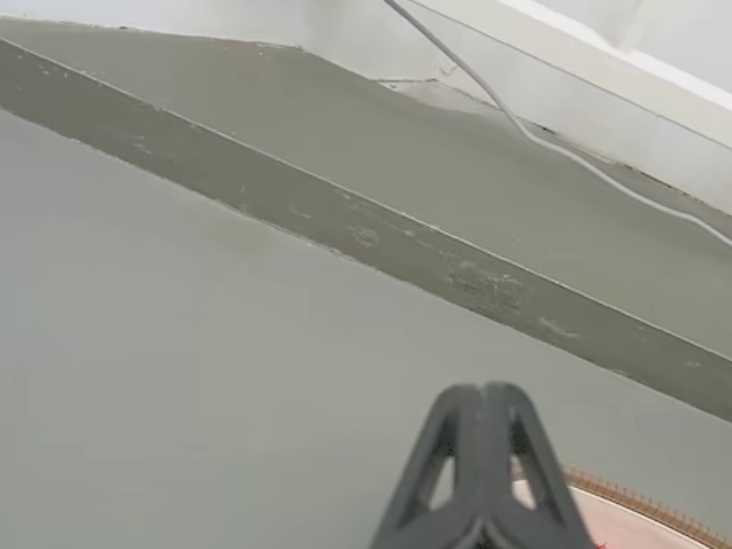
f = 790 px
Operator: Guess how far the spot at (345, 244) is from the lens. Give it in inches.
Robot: 32.2
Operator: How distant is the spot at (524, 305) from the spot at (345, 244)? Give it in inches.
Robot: 7.6
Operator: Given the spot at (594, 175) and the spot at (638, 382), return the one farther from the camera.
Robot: spot at (594, 175)
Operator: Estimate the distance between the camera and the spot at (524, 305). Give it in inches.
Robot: 31.1
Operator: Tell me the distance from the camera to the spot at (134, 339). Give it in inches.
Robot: 26.3
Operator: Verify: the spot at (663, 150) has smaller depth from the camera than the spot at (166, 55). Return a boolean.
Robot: False
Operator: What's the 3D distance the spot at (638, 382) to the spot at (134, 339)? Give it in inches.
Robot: 19.6
